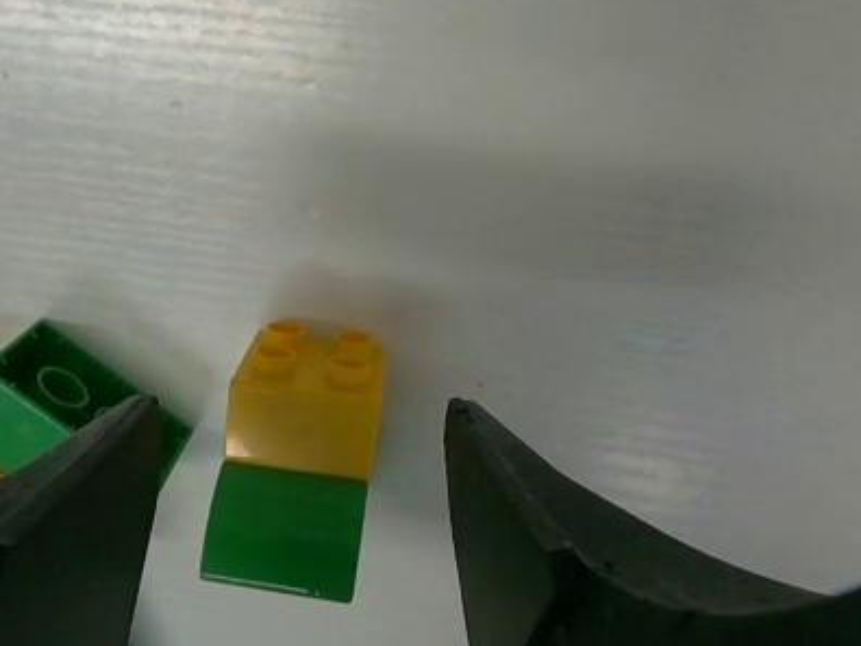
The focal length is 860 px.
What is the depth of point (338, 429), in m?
0.176
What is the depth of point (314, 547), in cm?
17.2
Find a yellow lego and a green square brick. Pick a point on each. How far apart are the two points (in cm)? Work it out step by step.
Yellow lego: pixel (305, 392), depth ≈ 17.6 cm
Green square brick: pixel (281, 525), depth ≈ 17.4 cm
Difference in the image plane ≈ 2.7 cm
Depth difference = 17.6 - 17.4 = 0.2 cm
Distance = √(difference in the image plane² + depth difference²) = √(2.7² + 0.2²) = 2.7 cm
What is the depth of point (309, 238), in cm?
19.7
